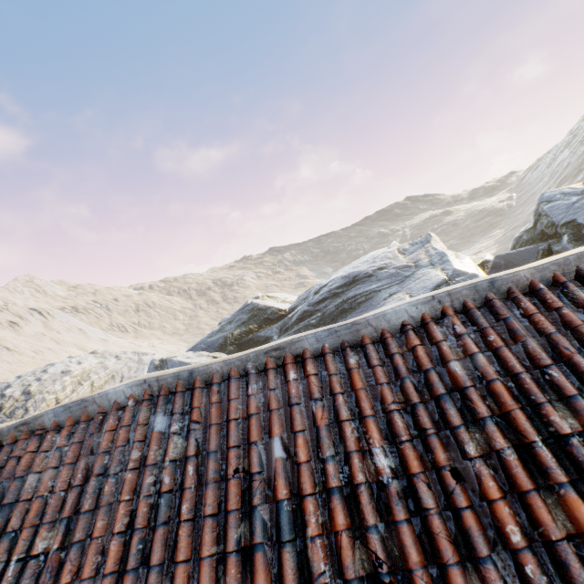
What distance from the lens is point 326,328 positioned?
2.76m

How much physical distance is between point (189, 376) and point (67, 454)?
1.32 m

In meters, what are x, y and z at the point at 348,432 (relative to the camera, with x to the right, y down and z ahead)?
(0.42, 1.04, 2.18)

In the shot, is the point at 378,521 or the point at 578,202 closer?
the point at 378,521

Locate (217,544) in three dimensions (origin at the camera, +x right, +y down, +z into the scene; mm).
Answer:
(-510, 1732, 2004)

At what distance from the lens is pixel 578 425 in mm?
1835

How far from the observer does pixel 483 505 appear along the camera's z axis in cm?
174

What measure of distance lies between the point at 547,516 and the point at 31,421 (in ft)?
14.8

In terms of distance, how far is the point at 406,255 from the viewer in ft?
63.0

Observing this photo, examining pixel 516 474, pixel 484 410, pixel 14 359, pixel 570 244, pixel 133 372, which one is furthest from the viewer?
pixel 14 359

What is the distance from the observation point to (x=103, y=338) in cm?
7794

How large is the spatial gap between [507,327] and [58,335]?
88882 mm

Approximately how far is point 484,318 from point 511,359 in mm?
403

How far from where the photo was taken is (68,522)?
2.38m

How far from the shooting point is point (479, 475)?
1.79 meters

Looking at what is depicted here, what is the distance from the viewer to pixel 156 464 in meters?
2.48

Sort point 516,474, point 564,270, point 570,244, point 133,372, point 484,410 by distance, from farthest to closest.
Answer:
point 133,372 → point 570,244 → point 564,270 → point 484,410 → point 516,474

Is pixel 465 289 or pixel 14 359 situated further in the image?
pixel 14 359

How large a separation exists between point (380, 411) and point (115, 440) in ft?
8.06

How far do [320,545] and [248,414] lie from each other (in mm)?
1029

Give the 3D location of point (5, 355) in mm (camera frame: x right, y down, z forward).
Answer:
(-48680, 10758, 49531)

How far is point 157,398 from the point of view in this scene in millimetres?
2930

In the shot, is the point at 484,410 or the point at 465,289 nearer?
the point at 484,410
